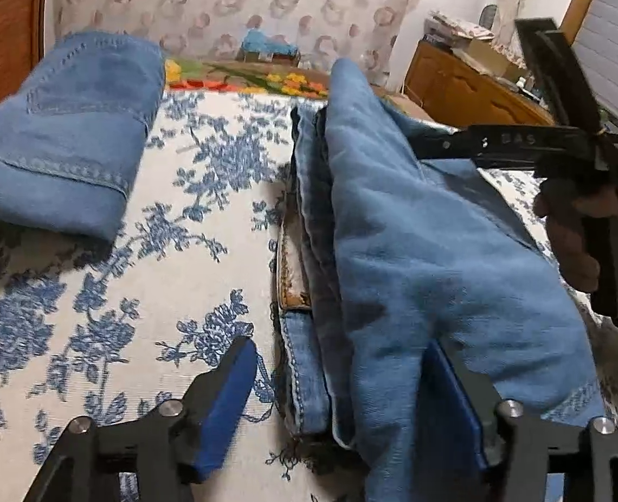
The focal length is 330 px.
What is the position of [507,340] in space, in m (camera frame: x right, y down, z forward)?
(0.074, 0.034, 0.108)

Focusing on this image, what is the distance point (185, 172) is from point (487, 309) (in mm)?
208

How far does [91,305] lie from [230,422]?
102 millimetres

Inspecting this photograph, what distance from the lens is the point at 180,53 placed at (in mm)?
1589

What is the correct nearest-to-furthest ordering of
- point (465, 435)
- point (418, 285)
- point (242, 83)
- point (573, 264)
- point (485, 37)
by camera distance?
point (465, 435) → point (418, 285) → point (573, 264) → point (242, 83) → point (485, 37)

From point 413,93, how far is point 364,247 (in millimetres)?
2221

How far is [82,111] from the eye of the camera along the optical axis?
191mm

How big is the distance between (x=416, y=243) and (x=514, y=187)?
0.313 metres

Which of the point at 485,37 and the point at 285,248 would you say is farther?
the point at 485,37

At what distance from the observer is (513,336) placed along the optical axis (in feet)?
0.354

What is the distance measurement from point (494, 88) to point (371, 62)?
82.1cm

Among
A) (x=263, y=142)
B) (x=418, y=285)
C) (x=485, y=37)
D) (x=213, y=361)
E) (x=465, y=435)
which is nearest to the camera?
(x=465, y=435)

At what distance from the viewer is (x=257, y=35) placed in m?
1.626

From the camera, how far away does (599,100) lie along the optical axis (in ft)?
3.729

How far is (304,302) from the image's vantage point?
0.532 ft

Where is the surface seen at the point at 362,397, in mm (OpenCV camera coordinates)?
(18, 51, 108)

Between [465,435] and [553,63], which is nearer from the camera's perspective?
[465,435]

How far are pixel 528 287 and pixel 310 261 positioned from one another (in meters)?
0.107

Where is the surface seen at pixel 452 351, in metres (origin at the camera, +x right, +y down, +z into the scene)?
(0.046, 0.032, 0.098)

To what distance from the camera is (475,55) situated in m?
1.465

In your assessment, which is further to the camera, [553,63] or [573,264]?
[573,264]

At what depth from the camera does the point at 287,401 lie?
136mm

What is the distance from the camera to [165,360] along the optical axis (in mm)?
134
